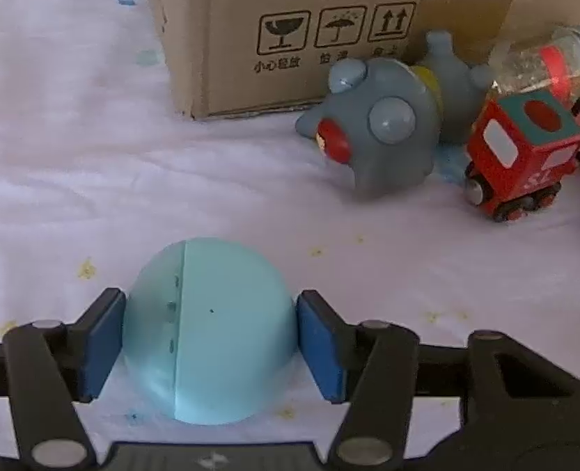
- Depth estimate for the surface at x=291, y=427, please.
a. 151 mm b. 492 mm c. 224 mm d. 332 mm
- a
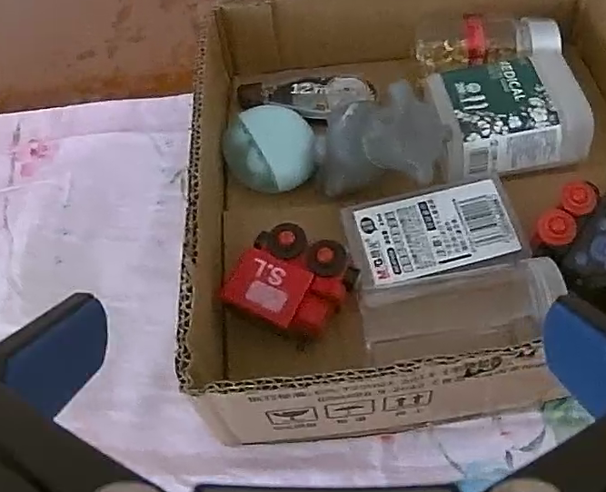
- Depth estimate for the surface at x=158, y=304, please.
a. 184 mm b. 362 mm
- b
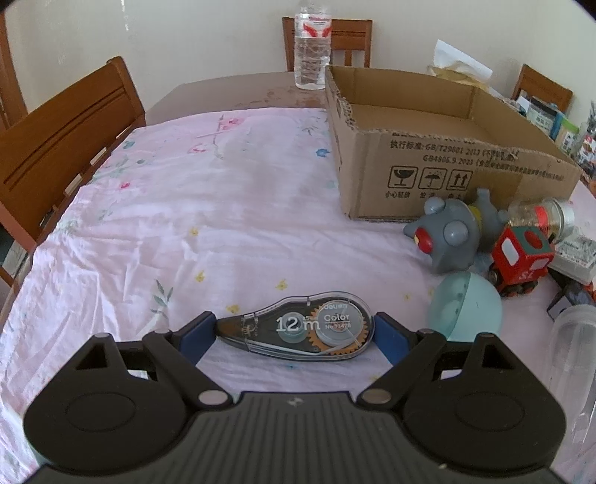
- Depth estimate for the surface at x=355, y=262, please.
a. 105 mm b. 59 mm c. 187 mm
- c
